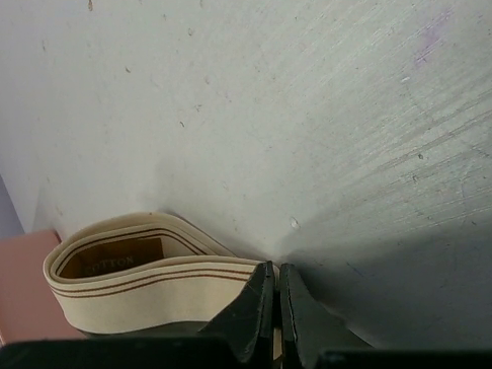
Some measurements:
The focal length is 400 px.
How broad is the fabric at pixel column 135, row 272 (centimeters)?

5.5 cm

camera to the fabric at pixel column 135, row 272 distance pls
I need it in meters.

0.169 m

